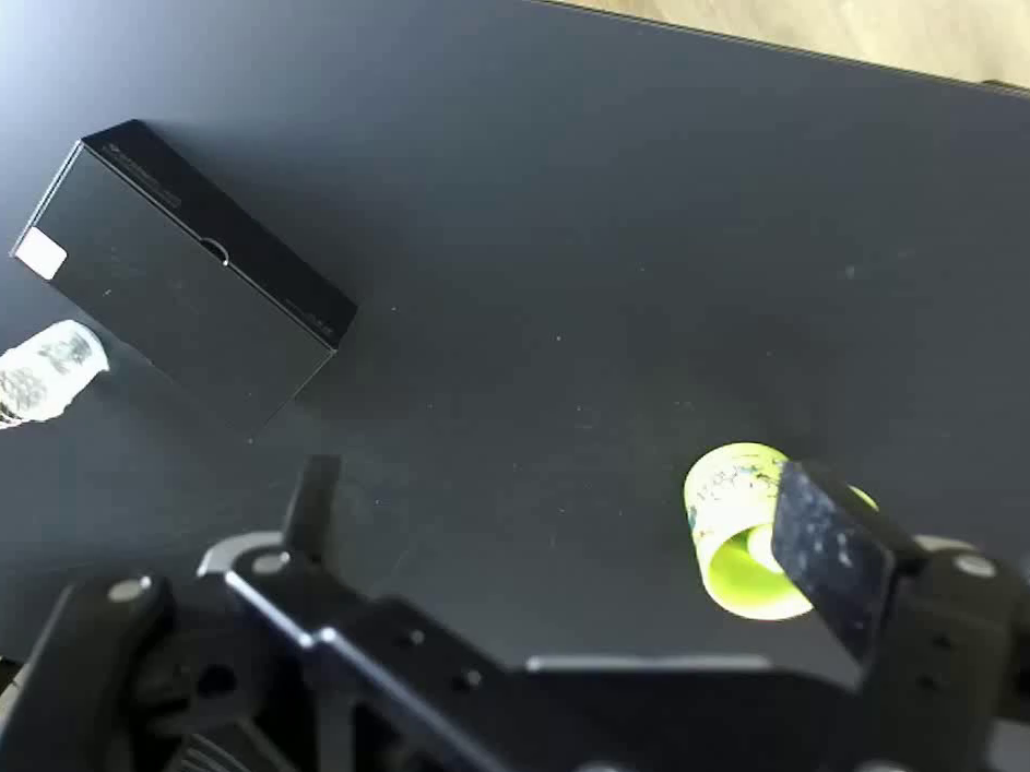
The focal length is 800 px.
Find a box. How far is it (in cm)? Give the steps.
Position in the image: (139, 241)
Edges: (58, 174), (313, 374)
Size in pixels = √((313 − 58)² + (374 − 174)²) = 324 px
Real size ≈ 19.9 cm
Distance = focal length × real size / size in pixels = 800 × 19.9 / 324 = 49.1 cm
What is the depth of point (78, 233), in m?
0.508
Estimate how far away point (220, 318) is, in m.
0.522
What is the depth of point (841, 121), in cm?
48.4
